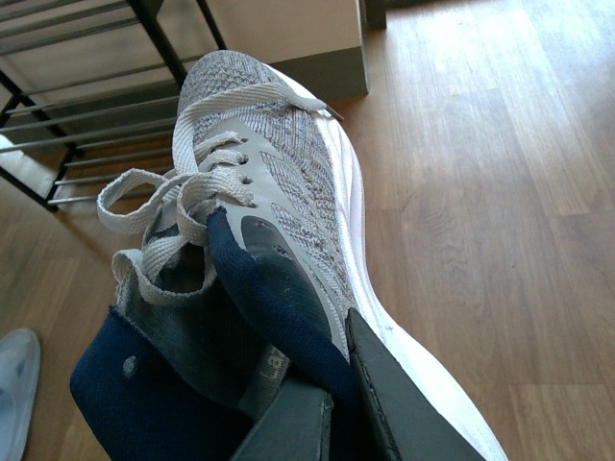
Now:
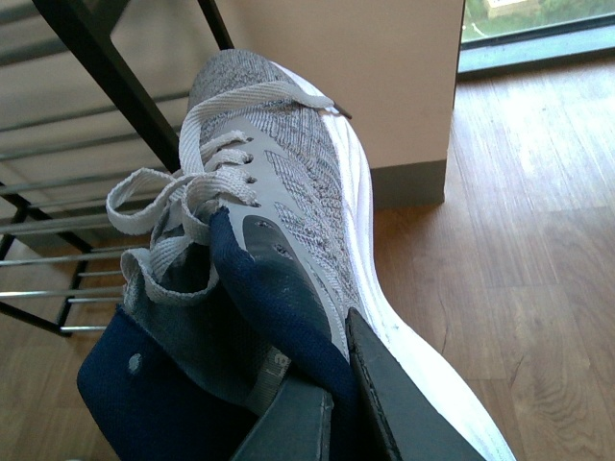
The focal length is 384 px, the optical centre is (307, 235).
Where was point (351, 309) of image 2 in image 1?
on the gripper
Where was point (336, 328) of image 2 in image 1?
on the gripper
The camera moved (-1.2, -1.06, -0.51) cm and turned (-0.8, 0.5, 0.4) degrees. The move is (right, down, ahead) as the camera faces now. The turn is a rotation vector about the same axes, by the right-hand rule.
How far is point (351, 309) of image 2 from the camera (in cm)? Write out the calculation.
Same point in image 1: it moves with the camera, so can't triangulate
Depth ~ 9.4 cm
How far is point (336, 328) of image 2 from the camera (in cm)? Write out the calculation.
Same point in image 1: it moves with the camera, so can't triangulate
Depth ~ 8.1 cm
